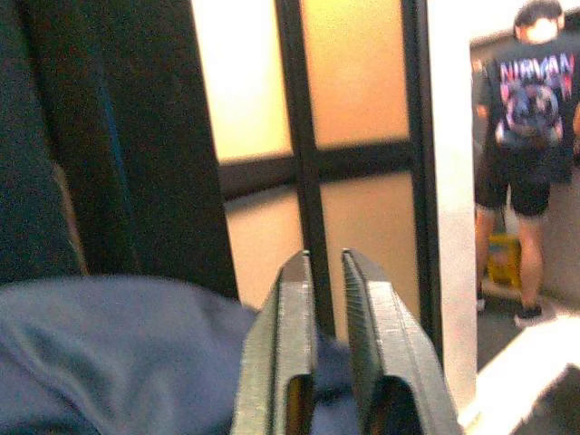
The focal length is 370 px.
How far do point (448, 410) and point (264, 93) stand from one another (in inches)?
32.02

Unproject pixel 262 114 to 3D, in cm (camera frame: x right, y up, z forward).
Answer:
(-6.3, 21.6, 81.6)

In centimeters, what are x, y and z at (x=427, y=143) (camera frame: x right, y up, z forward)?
(36.0, 18.1, 96.8)

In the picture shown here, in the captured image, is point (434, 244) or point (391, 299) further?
point (434, 244)

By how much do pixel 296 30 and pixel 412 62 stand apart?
1.042 feet

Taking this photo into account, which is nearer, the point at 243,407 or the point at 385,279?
the point at 243,407

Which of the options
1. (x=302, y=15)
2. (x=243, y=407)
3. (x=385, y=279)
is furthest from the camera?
(x=302, y=15)

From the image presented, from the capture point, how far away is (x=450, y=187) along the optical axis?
1.02m

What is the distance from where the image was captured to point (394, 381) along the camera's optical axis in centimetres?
6.7

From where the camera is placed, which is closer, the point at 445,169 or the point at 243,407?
the point at 243,407

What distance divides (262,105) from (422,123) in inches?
16.91

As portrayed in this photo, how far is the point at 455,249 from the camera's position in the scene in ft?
3.45

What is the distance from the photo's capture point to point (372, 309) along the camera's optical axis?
0.08 m

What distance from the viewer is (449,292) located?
1052 mm

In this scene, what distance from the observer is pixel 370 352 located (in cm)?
7.4

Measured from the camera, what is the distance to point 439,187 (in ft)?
3.27

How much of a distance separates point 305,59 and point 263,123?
0.18 meters

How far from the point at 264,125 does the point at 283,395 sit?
2.586 ft

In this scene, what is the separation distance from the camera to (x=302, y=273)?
0.300 feet

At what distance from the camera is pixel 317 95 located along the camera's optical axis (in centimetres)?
85.5

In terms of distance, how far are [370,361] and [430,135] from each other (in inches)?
38.91

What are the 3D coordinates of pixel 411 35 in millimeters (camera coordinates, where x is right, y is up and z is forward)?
(306, 445, 924)

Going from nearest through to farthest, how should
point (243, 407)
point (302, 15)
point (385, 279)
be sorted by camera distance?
1. point (243, 407)
2. point (385, 279)
3. point (302, 15)
